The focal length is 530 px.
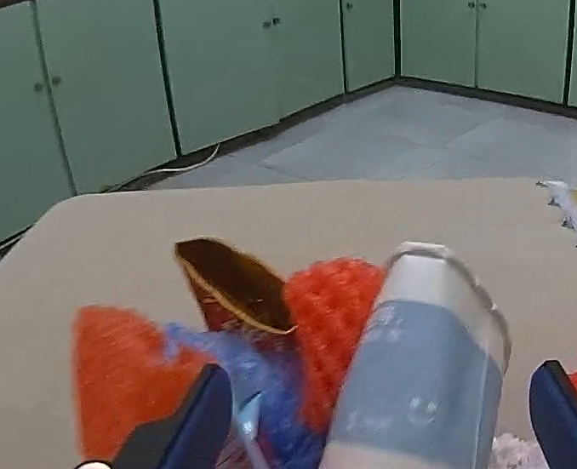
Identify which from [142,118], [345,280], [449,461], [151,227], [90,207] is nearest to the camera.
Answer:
[449,461]

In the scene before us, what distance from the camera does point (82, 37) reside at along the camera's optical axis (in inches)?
57.76

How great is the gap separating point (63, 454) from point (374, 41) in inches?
96.82

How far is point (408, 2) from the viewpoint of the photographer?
237.2cm

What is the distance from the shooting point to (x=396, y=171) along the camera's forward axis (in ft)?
5.648

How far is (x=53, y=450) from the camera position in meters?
0.255

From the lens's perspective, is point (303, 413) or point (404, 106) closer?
point (303, 413)

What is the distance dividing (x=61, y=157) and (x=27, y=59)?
1.100ft

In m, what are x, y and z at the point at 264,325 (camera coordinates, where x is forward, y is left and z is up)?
(0.225, 0.011, -0.039)

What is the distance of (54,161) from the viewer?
5.042 feet

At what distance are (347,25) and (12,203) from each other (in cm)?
160.4

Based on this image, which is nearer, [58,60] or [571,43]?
[58,60]

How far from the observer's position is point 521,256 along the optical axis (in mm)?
349

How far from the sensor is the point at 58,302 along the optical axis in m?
0.383

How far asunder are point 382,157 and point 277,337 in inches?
66.04

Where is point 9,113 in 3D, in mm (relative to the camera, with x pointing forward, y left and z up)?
(1382, 852, 351)

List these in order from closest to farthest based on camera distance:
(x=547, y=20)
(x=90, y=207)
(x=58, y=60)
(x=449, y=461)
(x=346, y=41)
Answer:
1. (x=449, y=461)
2. (x=90, y=207)
3. (x=58, y=60)
4. (x=547, y=20)
5. (x=346, y=41)

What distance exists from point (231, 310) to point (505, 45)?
7.534ft

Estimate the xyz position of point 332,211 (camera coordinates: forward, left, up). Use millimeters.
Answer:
(448, -38, 20)

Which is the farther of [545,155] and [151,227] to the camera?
[545,155]

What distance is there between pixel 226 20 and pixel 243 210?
1544 millimetres

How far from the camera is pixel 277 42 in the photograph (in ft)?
6.558

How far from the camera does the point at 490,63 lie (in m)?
2.198
